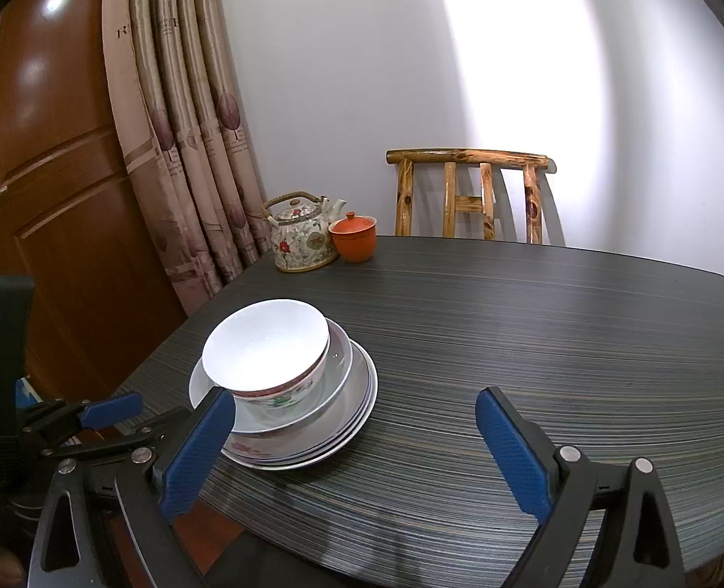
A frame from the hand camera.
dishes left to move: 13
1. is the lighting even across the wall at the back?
no, there's a bright patch on the right side with darker shadows around it.
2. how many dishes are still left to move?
13 dishes left
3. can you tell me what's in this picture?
a stack of bowls and plates sits on a dark striped table with a floral teapot and an orange lidded cup behind it, a wooden chair by the wall, and blue-padded gripper fingers in front.
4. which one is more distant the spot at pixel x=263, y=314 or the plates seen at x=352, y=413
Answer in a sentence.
The spot at pixel x=263, y=314 is more distant.
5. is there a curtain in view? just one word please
yes
